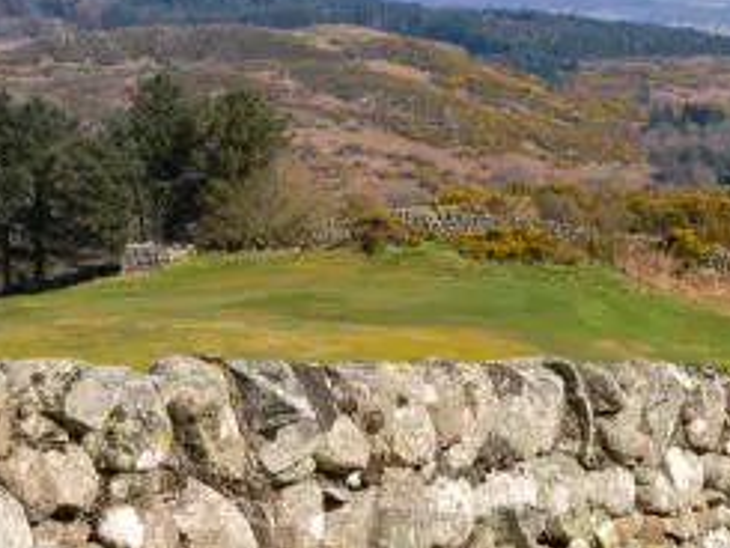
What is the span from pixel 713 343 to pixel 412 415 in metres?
43.3

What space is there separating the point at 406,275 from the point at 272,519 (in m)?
55.7

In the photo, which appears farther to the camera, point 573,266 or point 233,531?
point 573,266

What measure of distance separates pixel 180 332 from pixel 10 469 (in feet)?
125

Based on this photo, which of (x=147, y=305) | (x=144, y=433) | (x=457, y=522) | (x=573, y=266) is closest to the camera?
(x=144, y=433)

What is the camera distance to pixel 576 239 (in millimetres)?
69452

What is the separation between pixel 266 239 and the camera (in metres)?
74.3

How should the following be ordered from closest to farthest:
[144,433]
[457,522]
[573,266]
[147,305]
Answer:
[144,433] < [457,522] < [147,305] < [573,266]

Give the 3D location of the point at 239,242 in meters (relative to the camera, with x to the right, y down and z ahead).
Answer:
(-5.14, -1.26, 74.22)

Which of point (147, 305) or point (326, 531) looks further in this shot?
point (147, 305)

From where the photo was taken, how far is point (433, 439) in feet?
25.2

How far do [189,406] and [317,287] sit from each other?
5097 cm

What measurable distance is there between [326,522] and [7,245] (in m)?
76.2

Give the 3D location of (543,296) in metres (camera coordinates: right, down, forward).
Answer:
(5.65, 0.69, 55.61)

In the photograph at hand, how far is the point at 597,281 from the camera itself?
6120cm

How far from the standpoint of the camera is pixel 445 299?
178 ft

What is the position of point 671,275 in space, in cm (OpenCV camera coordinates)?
(1116, 2, 6356)

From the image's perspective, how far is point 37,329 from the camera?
47206 millimetres

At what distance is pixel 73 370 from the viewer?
6282mm

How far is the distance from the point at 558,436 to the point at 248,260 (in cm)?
6048

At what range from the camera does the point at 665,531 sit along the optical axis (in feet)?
30.3

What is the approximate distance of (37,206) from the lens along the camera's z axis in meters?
81.6

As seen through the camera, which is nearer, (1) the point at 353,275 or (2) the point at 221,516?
(2) the point at 221,516
